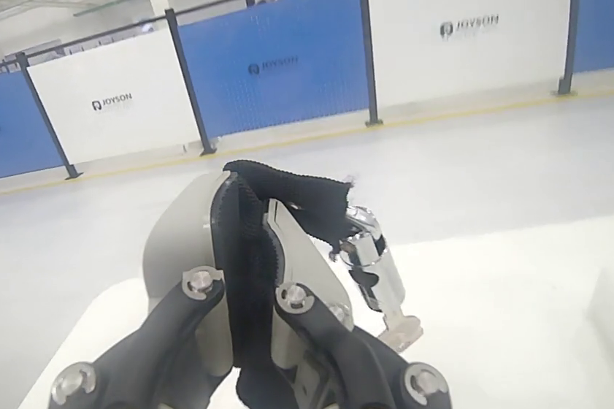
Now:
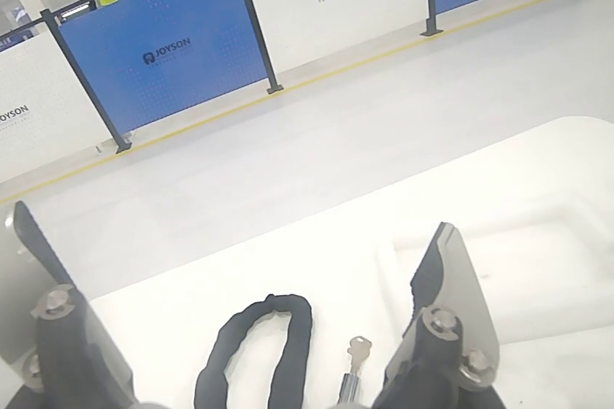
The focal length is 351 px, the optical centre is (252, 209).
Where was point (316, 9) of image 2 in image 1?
[437, 47]
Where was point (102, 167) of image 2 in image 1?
[185, 165]
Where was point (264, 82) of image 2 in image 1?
[363, 113]
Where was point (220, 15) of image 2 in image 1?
[334, 40]
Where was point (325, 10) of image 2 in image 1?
[447, 50]
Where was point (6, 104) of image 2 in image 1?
[114, 89]
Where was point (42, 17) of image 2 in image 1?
[165, 15]
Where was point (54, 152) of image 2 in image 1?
[144, 143]
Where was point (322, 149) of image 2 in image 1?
[420, 190]
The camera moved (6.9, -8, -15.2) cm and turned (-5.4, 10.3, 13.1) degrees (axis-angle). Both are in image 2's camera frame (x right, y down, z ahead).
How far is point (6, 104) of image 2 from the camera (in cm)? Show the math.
Match in image 1: (114, 89)
Lens distortion: too large to triangulate
Depth by eye ≈ 283.2 cm
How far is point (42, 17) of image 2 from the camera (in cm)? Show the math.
Match in image 1: (165, 15)
Lens distortion: too large to triangulate
Depth by eye ≈ 254.5 cm
